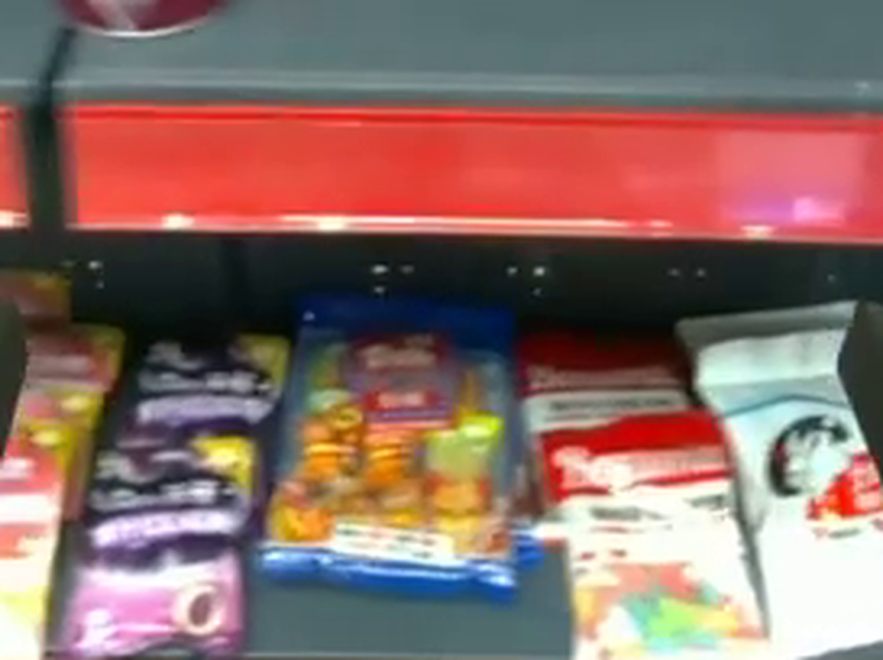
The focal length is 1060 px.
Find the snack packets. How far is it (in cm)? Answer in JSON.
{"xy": [396, 480], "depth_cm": 70.0}
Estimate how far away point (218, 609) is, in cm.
65.8
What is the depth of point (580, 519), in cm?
67.9
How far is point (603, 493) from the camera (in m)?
0.684
